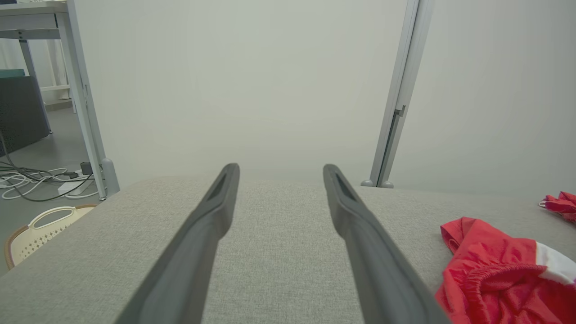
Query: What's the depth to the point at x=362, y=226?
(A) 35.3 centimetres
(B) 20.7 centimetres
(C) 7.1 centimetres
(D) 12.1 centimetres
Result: C
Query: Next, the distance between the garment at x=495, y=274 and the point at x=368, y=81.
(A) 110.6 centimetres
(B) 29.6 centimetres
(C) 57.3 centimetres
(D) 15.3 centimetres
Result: C
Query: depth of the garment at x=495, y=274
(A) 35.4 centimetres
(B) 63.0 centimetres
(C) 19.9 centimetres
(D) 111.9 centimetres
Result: C
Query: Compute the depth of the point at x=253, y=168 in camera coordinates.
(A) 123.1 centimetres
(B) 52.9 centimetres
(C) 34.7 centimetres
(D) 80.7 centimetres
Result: D
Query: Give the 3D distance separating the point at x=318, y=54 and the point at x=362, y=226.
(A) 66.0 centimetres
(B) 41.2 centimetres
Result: A
